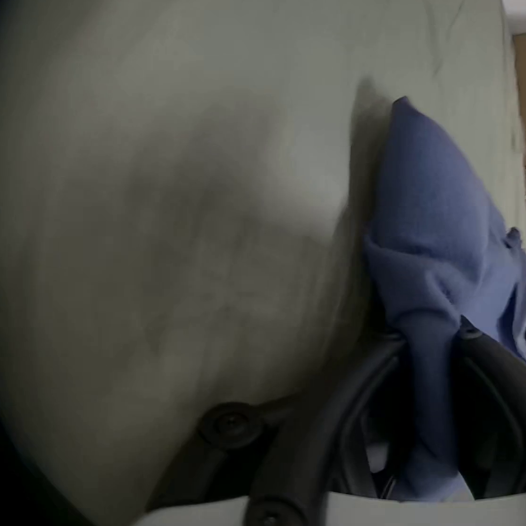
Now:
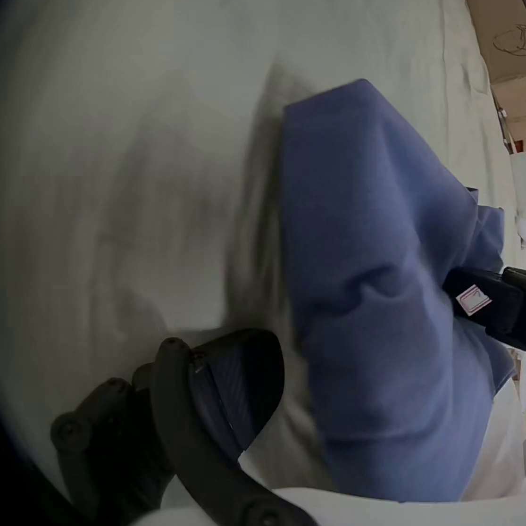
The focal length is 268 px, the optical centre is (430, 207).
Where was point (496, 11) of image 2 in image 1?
out of view
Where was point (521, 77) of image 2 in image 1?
out of view
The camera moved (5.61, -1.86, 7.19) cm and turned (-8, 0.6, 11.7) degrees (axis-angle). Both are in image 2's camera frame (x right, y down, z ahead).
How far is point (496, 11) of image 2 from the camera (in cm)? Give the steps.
Same point in image 1: out of view, so can't triangulate
Depth ≈ 74.9 cm
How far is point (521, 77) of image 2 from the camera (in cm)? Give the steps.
Same point in image 1: out of view, so can't triangulate
Depth ≈ 70.2 cm
